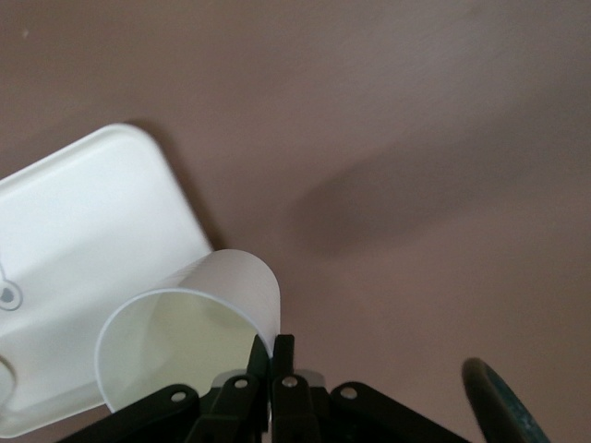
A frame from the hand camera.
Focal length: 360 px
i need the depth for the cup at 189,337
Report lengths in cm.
20.5 cm

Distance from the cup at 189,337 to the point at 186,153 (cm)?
14.9 cm

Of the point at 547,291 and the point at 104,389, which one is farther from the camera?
the point at 547,291

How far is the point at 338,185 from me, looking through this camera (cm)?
28.6 cm

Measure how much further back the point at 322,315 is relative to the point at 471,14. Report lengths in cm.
6.6 cm

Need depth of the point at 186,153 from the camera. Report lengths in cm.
28.6 cm

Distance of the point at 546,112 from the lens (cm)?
26.3 cm

